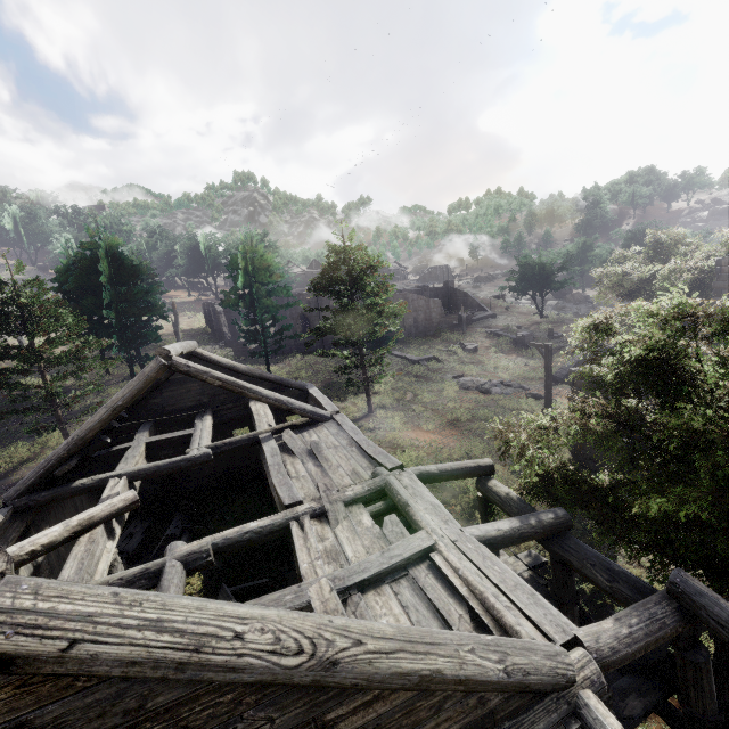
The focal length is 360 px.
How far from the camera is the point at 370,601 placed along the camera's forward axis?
5422 millimetres

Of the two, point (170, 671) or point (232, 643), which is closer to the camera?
point (170, 671)

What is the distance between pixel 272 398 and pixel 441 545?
23.3ft

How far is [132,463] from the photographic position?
10.7 metres

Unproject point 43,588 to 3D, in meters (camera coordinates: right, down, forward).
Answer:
(-1.83, 1.28, 2.08)

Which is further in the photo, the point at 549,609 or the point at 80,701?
the point at 549,609

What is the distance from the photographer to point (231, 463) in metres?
16.2

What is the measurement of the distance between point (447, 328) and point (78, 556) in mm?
45512

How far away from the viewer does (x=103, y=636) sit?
2.06 metres

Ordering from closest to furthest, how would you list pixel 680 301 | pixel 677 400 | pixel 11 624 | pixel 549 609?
1. pixel 11 624
2. pixel 549 609
3. pixel 680 301
4. pixel 677 400

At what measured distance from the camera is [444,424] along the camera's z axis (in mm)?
21234

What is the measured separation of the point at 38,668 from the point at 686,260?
33.4 m

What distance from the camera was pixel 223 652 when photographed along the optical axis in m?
2.33

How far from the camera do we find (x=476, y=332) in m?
46.8

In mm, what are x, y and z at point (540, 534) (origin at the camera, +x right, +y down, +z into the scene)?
(3278, 3172, 6789)

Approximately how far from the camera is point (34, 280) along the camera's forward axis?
16.7 meters

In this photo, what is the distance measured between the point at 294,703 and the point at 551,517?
5.98 m

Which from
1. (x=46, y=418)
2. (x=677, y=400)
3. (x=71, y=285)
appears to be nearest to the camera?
(x=677, y=400)

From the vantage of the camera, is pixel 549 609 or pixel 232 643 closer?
pixel 232 643

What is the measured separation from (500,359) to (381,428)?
860 inches

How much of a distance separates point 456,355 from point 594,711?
36.5 metres

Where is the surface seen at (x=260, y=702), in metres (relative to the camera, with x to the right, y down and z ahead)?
(-0.72, 2.35, 2.54)

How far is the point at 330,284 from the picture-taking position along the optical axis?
20.5m
